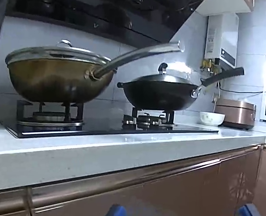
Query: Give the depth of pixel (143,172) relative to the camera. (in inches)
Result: 14.9 in
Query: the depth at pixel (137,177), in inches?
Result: 14.5 in
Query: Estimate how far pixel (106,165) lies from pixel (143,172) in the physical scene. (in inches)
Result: 3.6 in
